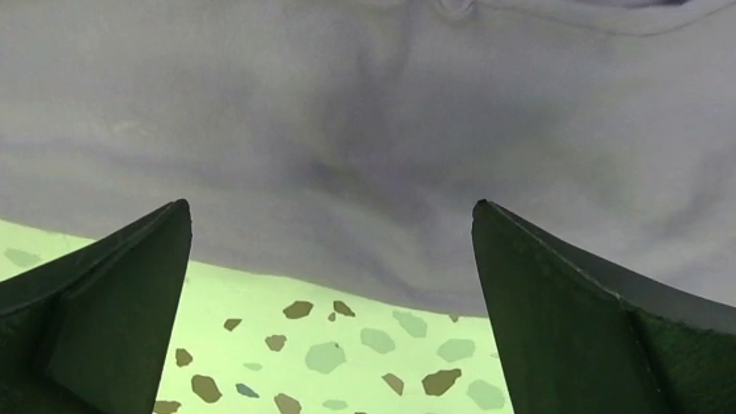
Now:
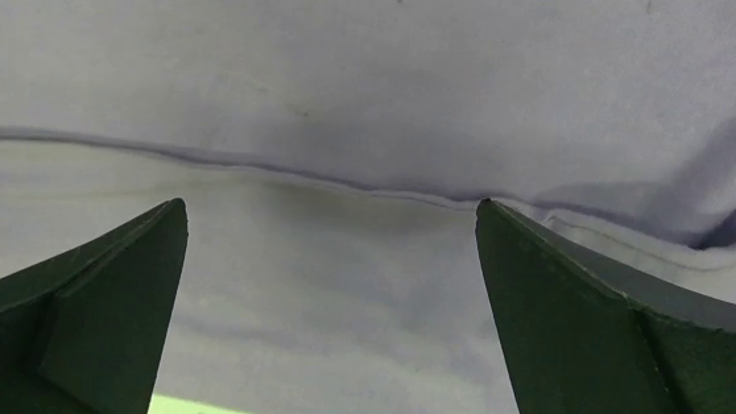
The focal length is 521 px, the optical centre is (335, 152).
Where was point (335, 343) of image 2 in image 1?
[255, 233]
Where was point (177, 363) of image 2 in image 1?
hidden
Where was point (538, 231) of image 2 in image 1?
on the gripper
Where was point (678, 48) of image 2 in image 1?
out of view
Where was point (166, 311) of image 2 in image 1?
on the gripper
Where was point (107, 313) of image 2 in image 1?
on the gripper
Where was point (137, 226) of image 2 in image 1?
on the gripper
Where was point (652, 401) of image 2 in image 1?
on the gripper
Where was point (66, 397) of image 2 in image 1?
on the gripper
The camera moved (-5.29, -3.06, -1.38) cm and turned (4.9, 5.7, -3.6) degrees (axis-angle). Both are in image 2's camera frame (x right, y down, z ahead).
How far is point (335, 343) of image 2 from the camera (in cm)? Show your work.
In image 1: (255, 233)
Lens distortion: small
With the camera's turn undone = (255, 233) rotated by (-4.9, -5.7, 3.6) degrees = (192, 275)
Shift in x = 192 - 335 = -143 px
Pixels from centre = 192 - 335 = -143 px
Depth = (focal length * move right - pixels from centre * move ahead) / shift = (521 * (-5.29) - (-143) * (-1.38)) / (-143) = (-2756.09 - 197.34) / (-143) = -2953.43 / (-143) = 20.7 cm
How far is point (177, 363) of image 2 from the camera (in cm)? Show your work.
In image 1: hidden, so can't triangulate
Depth by eye ≈ 21.9 cm
